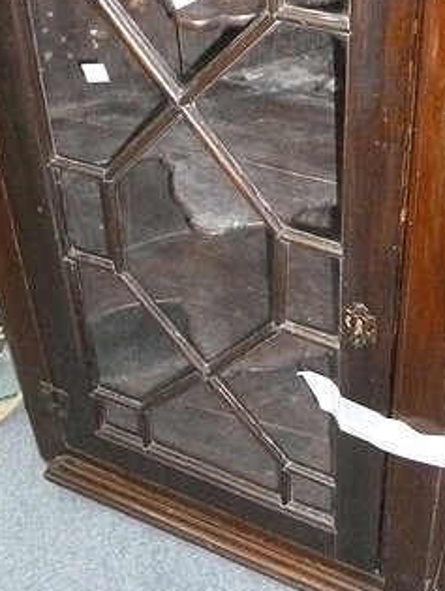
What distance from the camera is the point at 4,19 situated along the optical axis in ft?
2.92

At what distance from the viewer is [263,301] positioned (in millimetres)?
1038

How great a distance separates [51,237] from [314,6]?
43 centimetres

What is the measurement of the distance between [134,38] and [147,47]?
0.01m

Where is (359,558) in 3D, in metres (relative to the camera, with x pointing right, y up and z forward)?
(0.16, -0.30, 1.16)

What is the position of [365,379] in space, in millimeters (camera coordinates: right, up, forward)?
(136, -80, 957)

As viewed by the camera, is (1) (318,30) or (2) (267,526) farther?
(2) (267,526)

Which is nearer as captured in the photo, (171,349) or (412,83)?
(412,83)

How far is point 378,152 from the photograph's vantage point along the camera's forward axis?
0.78 m

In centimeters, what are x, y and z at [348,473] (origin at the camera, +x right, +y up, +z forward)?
(13, -18, 106)

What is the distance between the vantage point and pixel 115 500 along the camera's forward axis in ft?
4.31

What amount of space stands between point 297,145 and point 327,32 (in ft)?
0.61

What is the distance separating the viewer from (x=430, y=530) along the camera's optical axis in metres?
1.05

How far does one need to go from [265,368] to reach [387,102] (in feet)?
1.34

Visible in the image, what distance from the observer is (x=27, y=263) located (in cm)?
110

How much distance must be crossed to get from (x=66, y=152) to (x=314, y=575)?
579 mm

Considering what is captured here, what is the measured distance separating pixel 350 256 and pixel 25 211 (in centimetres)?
37

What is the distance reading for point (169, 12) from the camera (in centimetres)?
87

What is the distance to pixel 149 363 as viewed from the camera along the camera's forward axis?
1.17 meters

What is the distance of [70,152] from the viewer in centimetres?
98

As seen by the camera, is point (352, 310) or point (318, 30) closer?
point (318, 30)

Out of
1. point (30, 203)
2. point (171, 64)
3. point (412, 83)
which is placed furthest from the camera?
point (30, 203)

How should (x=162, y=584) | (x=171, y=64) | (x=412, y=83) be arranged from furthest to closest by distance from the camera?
(x=162, y=584), (x=171, y=64), (x=412, y=83)
